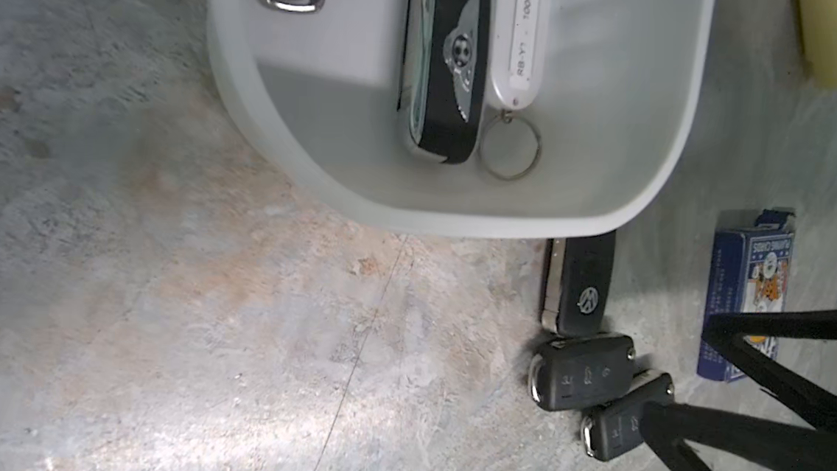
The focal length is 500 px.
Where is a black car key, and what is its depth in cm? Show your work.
Position in the image: (579, 371)
Endpoints: (578, 339), (586, 407)
Apparent size = sqrt((586 - 578)**2 + (407 - 339)**2) = 68 px
True size ~ 3.3 cm
Depth = focal length * true size / apparent size = 500 * 3.3 / 68 = 24.3 cm
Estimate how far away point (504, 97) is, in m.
0.20
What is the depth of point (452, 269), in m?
0.21
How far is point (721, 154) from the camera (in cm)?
29.5
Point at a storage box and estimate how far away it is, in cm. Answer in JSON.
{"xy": [751, 260], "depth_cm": 29.7}
